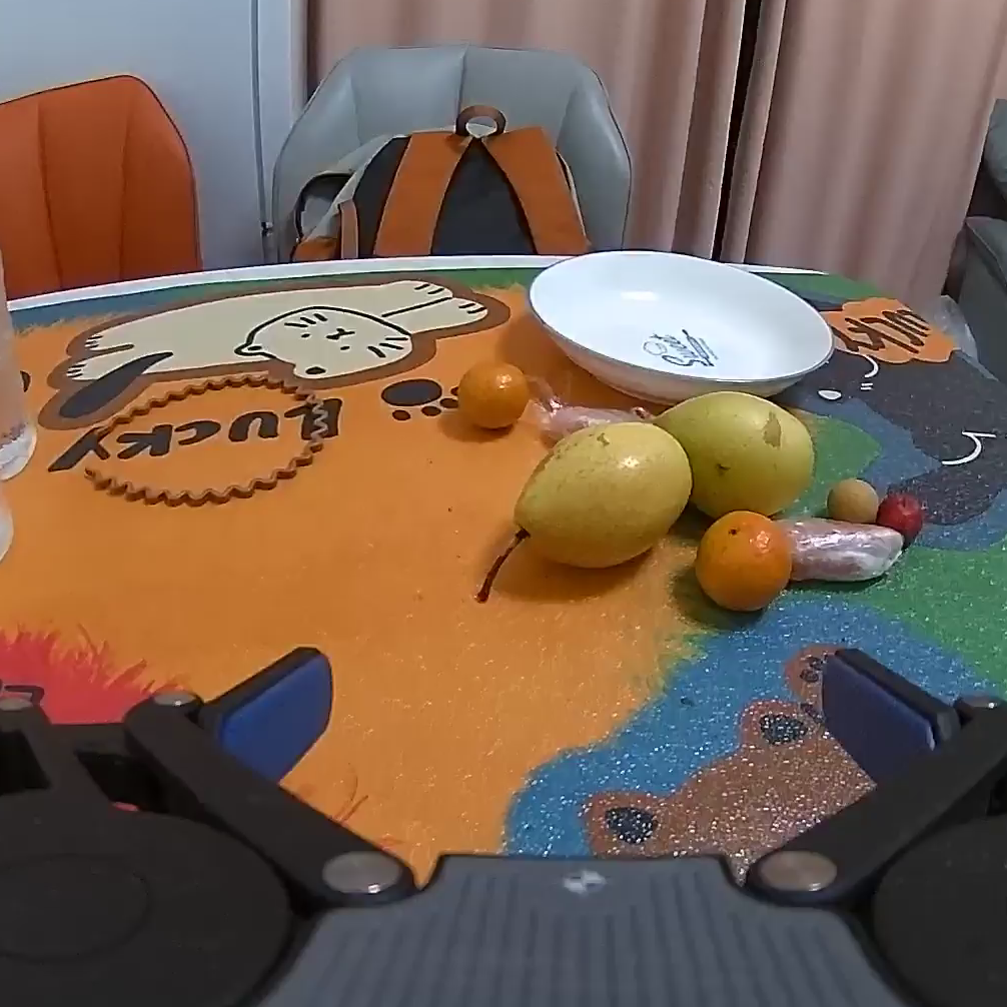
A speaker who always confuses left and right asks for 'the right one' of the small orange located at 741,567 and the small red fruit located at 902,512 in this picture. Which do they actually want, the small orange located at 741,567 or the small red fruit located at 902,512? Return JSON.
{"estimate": "the small orange"}
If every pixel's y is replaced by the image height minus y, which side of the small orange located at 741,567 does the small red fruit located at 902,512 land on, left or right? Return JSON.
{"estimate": "right"}
